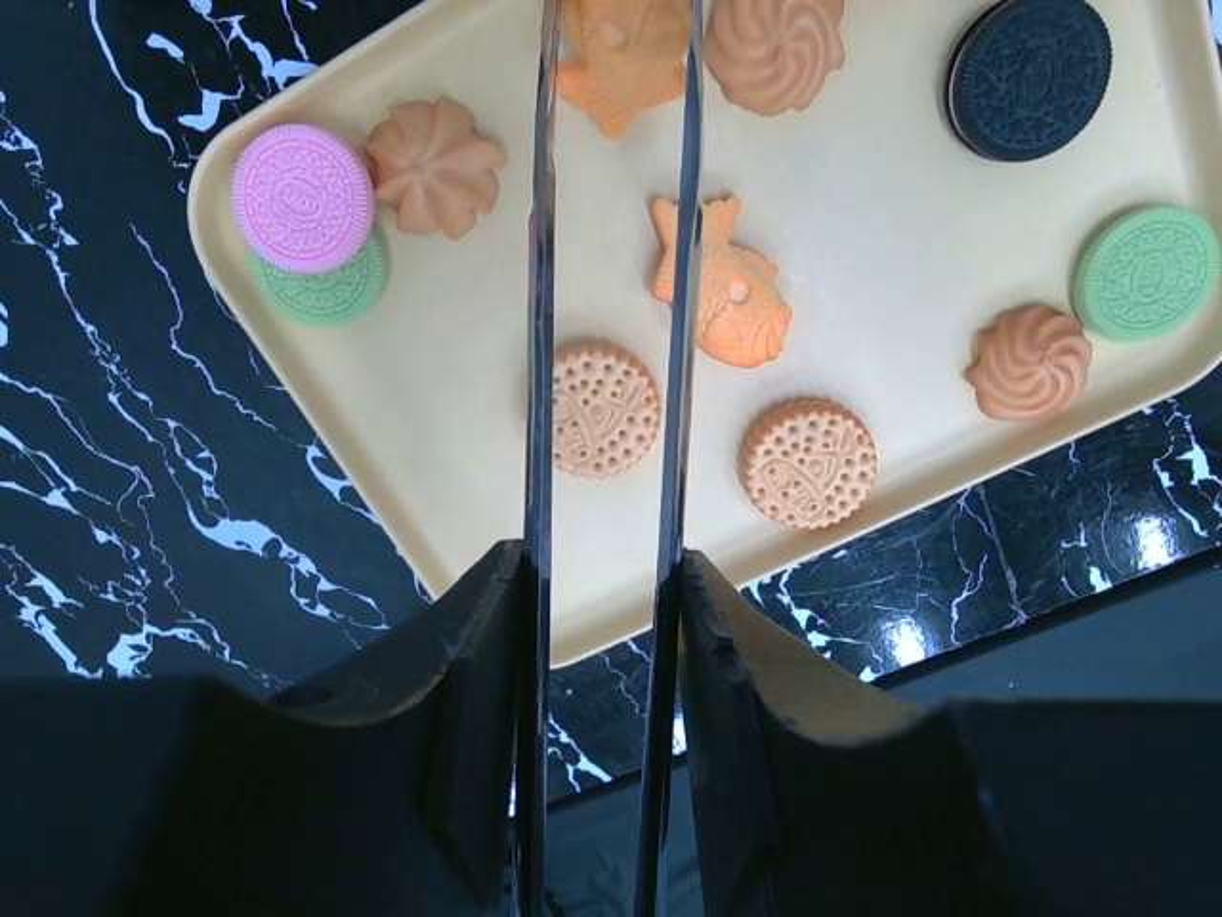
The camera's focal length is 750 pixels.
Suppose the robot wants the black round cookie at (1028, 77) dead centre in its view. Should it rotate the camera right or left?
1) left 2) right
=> 2) right
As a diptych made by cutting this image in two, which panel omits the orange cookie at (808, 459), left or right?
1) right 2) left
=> 2) left
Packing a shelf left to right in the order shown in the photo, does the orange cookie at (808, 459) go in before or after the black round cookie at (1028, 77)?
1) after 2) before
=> 2) before
